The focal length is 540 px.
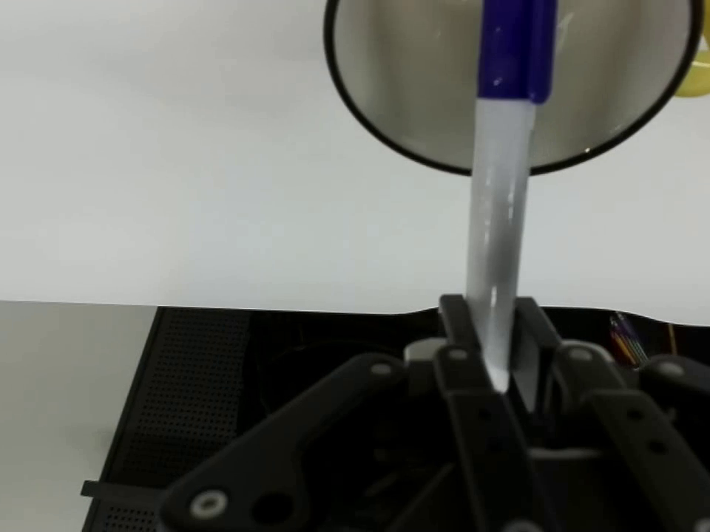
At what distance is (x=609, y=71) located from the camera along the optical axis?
15.8cm

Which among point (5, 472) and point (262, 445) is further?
point (5, 472)

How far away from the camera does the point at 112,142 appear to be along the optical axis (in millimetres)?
351

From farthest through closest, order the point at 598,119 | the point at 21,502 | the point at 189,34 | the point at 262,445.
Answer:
the point at 21,502 → the point at 189,34 → the point at 598,119 → the point at 262,445

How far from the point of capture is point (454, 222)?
37.2 cm

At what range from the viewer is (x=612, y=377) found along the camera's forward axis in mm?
115

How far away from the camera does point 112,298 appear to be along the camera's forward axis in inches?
23.28

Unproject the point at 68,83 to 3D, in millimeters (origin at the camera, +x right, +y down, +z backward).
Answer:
(-156, -100, -309)

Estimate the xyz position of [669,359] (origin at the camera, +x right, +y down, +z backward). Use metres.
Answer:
(0.071, 0.021, -0.118)

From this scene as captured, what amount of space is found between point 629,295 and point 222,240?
33.0 cm

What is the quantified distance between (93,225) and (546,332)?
0.41 metres

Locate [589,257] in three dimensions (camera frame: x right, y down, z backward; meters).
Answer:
(0.171, -0.006, -0.386)

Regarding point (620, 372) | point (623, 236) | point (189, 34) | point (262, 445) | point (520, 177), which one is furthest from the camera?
point (623, 236)

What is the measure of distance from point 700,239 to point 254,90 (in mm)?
297

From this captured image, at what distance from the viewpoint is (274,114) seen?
0.31m

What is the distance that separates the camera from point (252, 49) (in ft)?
0.88

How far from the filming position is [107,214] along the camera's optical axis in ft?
1.43

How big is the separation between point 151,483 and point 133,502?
0.04 m

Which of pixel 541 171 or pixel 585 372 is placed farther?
pixel 541 171

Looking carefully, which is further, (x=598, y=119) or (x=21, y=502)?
(x=21, y=502)

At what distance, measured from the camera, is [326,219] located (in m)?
0.39

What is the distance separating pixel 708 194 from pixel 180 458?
750mm

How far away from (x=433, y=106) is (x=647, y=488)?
0.436 feet
